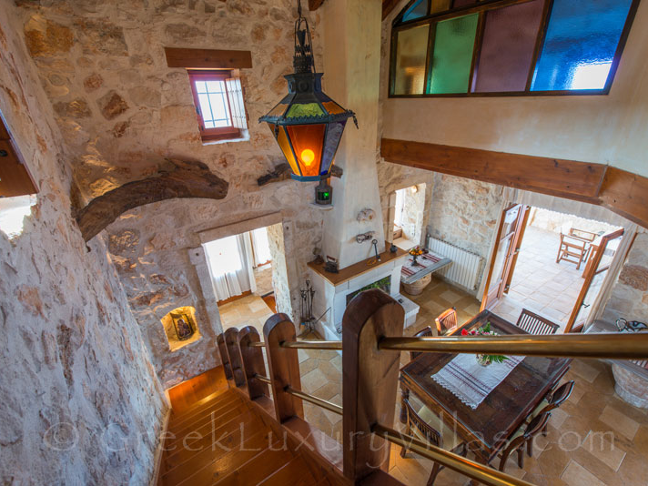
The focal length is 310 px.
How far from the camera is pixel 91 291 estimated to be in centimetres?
204

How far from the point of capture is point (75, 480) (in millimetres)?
1154

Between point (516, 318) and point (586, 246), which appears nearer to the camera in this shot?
point (516, 318)

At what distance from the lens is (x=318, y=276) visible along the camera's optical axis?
435 centimetres

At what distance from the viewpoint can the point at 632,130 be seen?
207 centimetres

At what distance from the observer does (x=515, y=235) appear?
16.7 ft

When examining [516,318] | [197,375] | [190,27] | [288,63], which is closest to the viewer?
[190,27]

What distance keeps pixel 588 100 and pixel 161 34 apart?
140 inches

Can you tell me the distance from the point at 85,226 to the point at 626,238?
5.57 meters

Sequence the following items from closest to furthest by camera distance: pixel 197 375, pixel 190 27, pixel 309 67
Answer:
1. pixel 309 67
2. pixel 190 27
3. pixel 197 375

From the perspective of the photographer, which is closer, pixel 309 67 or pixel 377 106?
pixel 309 67

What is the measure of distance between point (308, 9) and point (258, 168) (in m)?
1.77

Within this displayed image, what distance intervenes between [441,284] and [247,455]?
5.12 metres

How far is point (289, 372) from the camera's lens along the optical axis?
5.39 feet

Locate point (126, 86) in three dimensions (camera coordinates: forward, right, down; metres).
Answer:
(2.68, -1.71, -1.37)

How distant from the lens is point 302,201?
4.01 meters

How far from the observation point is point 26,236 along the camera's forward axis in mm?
1310

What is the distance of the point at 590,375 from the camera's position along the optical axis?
4009 millimetres

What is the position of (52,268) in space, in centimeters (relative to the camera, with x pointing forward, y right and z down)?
(150, -131, 13)

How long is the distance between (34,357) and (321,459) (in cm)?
115

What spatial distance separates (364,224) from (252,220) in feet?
4.89

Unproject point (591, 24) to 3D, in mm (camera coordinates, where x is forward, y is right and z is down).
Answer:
(2259, 2009, -1644)
